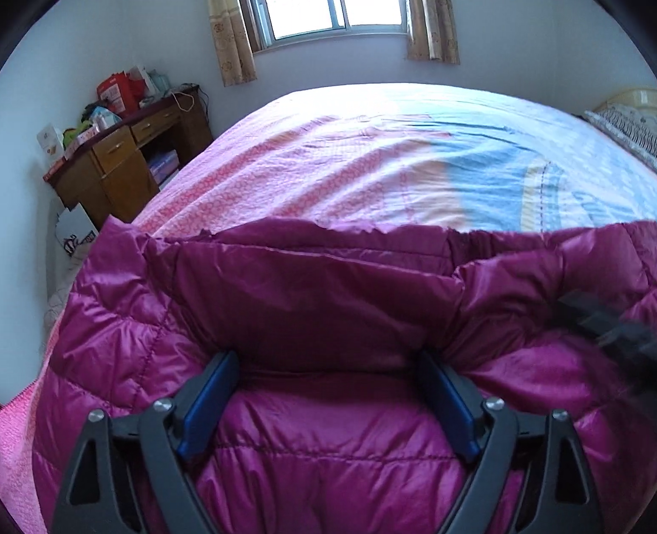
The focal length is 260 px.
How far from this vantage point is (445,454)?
6.7cm

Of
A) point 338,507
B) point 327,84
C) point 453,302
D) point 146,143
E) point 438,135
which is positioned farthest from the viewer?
point 327,84

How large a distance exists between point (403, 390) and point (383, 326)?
0.101 ft

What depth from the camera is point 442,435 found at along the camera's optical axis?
0.248 ft

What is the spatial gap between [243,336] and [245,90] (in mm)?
1987

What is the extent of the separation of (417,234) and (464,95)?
867 millimetres

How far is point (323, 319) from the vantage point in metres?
0.104

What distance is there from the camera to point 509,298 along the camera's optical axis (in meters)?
0.099

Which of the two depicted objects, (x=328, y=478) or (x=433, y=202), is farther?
(x=433, y=202)

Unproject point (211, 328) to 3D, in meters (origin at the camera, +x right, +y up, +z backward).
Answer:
(-0.055, -0.029, -0.112)

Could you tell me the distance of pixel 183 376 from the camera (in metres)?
0.098

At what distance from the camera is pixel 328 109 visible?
50.9cm

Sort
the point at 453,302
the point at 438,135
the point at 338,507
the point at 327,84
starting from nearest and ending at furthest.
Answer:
1. the point at 338,507
2. the point at 453,302
3. the point at 438,135
4. the point at 327,84

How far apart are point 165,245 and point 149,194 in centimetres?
144.2

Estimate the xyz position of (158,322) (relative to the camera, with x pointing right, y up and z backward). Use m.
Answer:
(-0.087, -0.027, -0.111)

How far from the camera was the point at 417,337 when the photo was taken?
0.104 metres

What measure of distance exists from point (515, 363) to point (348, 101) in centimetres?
66.8

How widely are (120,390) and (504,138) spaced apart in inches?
21.45

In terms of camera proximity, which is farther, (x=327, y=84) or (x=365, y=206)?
(x=327, y=84)

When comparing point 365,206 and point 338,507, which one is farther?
point 365,206

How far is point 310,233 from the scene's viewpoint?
4.90 inches

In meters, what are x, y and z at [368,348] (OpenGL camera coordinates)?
(0.017, -0.034, -0.106)

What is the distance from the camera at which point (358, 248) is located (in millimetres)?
121
